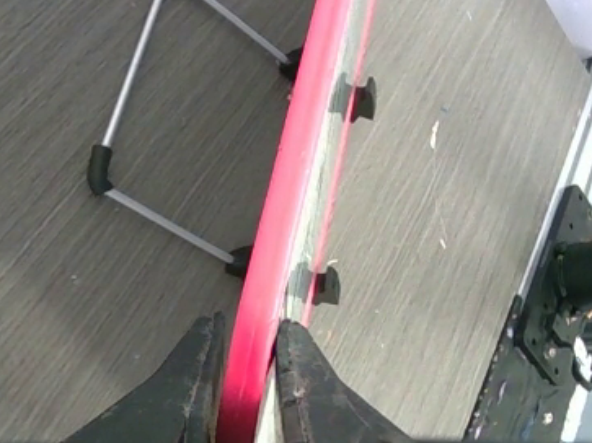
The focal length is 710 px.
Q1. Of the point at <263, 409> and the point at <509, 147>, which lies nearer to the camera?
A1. The point at <263, 409>, it seems.

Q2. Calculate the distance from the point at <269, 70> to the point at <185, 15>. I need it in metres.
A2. roughly 0.069 m

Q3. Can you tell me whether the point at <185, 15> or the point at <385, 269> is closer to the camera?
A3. That would be the point at <185, 15>.

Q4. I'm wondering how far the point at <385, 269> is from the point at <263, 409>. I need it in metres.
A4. approx 0.394 m

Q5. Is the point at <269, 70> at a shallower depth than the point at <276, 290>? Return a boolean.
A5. false

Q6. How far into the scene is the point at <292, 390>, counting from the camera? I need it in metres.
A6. About 0.101 m from the camera.

